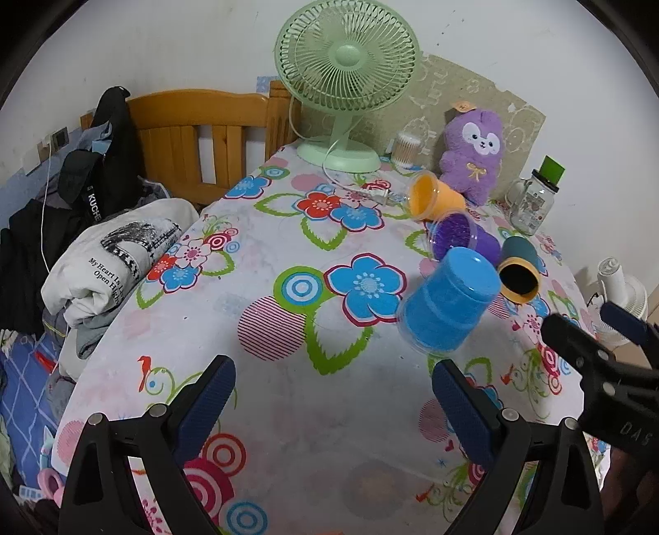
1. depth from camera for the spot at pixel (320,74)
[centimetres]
27.4 centimetres.
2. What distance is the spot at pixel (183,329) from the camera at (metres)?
0.185 metres.
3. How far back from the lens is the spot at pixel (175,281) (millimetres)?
215 millimetres.
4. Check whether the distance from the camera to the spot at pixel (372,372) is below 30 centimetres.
Yes.
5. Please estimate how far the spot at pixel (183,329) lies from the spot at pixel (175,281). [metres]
0.058 metres.
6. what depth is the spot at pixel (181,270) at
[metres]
0.224 metres.
